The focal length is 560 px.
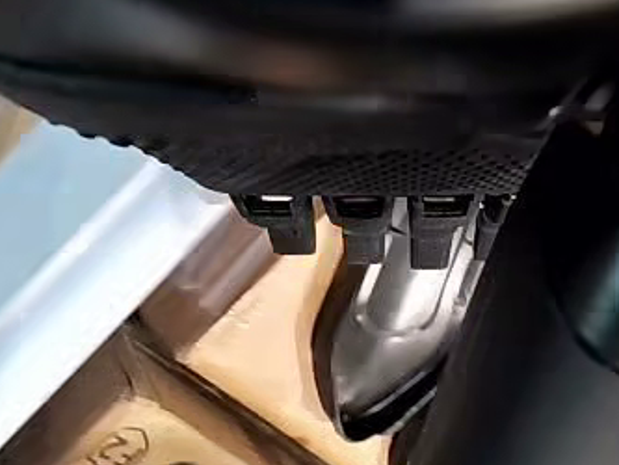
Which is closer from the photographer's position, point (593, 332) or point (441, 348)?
point (593, 332)

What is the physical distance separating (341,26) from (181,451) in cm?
29.4

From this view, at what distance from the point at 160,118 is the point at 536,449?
0.174 ft

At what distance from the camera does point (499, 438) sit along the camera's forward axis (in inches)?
2.24

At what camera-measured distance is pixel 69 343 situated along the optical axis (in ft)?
0.70

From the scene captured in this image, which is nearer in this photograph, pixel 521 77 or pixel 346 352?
pixel 521 77

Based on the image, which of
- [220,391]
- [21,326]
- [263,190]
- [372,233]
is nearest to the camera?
[263,190]

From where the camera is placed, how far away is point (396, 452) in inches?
16.93

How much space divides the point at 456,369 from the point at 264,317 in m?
0.28

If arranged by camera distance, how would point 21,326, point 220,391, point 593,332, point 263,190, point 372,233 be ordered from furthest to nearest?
1. point 220,391
2. point 21,326
3. point 372,233
4. point 263,190
5. point 593,332

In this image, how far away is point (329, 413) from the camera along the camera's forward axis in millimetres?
375

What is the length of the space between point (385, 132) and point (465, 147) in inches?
0.41

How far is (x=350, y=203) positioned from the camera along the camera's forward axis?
146mm

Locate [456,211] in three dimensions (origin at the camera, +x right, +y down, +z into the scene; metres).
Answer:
(0.035, -0.005, 0.133)

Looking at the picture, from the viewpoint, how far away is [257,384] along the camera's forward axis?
356 mm

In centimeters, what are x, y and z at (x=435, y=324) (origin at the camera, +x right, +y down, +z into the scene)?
(9.1, 6.6, 39.0)

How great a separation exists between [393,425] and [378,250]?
0.26 m

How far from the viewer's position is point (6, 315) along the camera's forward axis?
0.22 m

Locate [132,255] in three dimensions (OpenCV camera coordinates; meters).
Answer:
(-0.062, 0.010, 0.217)

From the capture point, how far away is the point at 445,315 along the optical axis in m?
0.39

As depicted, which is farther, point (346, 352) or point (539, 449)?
point (346, 352)

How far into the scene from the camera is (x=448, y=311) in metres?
0.39
